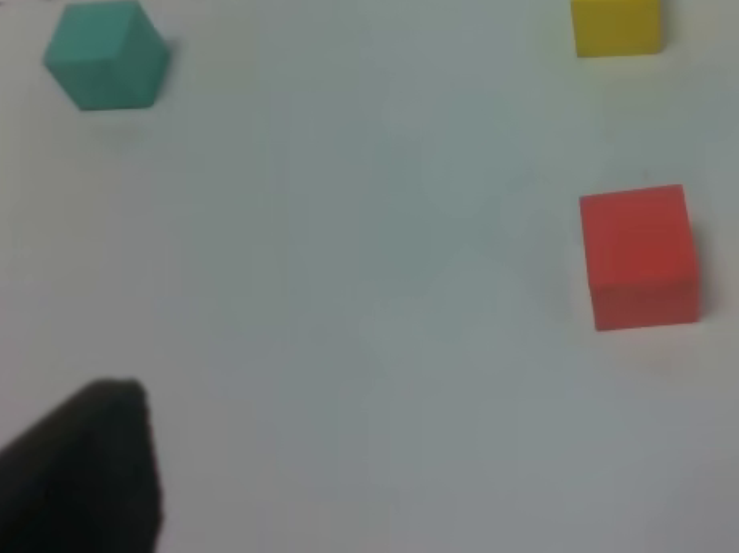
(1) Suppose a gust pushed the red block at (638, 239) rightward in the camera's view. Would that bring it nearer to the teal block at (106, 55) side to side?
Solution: no
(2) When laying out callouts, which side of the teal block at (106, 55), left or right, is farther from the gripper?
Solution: left
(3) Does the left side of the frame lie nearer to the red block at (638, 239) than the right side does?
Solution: no
